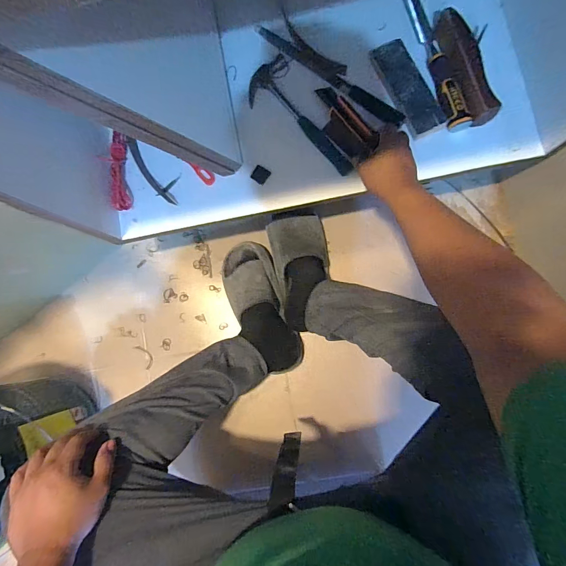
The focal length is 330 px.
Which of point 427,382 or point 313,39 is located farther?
point 313,39

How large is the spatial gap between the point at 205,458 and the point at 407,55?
2.991 feet

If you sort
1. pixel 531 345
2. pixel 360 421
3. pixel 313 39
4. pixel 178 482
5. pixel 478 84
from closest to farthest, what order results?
pixel 531 345 < pixel 178 482 < pixel 478 84 < pixel 313 39 < pixel 360 421

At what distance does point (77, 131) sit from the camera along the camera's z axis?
1.626ft

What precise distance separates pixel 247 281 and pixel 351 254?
0.813ft

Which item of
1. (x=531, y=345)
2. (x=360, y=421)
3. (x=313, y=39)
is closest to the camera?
(x=531, y=345)

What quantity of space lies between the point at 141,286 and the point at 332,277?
1.454ft

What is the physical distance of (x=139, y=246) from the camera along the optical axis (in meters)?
0.78

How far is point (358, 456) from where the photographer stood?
70.0 cm

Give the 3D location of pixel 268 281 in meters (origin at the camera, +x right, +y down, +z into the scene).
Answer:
(-0.030, -0.003, 0.679)

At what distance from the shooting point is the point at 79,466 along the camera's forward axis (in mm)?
420

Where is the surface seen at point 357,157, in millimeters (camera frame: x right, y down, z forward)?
(123, -208, 549)

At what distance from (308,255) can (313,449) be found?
41.5cm

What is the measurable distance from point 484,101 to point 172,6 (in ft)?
1.88

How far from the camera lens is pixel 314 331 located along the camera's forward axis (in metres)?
0.64

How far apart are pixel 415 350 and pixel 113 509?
1.520ft

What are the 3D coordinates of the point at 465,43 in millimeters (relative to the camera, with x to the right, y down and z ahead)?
(306, -402, 557)

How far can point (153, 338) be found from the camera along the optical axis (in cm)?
75.6

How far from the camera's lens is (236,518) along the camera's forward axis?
472 mm

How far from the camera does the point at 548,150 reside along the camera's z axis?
55.5 cm

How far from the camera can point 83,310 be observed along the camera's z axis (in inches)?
30.35

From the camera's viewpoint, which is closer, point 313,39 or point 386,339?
point 386,339
